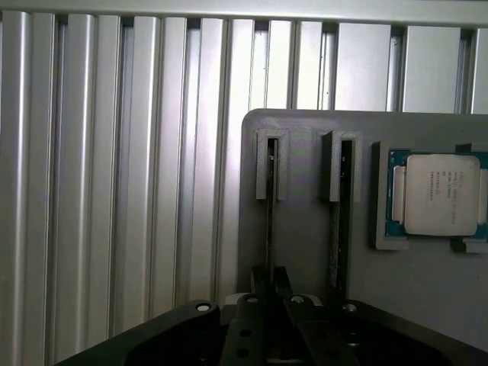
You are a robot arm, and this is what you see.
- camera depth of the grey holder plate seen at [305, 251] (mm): 169
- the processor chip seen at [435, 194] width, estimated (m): 0.038
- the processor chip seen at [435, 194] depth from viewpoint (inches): 6.0
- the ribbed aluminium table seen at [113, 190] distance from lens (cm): 18.1
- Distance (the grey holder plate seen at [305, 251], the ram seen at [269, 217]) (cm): 3.1
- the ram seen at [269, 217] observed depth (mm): 158
